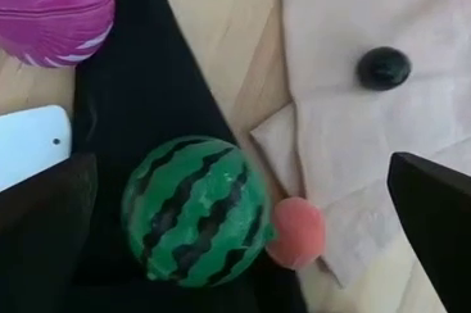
- Ignore everything else; how wide is the green striped fruit near [194, 211]? Reply in plain English.
- Best guess: 58 mm.
- Tell me the distance from the viewpoint to the green striped fruit near [194, 211]. Reply in plain English.
- Close to 154 mm.
